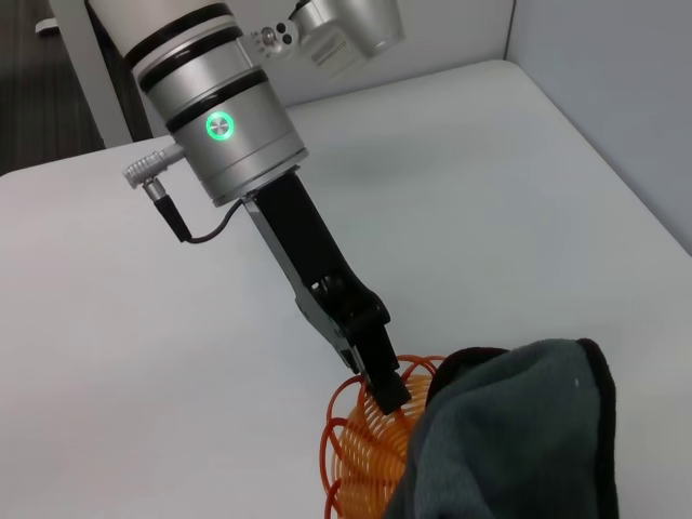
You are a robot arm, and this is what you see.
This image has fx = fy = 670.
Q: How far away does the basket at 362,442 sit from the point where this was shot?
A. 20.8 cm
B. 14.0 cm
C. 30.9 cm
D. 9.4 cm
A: C. 30.9 cm
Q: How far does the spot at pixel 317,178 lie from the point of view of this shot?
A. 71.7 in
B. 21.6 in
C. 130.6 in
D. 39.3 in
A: B. 21.6 in
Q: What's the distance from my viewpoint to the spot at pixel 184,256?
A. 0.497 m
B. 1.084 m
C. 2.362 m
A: A. 0.497 m
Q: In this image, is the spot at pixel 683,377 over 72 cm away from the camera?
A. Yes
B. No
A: B. No
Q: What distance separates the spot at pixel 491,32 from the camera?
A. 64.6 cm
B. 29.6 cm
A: A. 64.6 cm
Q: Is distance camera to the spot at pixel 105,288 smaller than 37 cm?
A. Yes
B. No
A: B. No
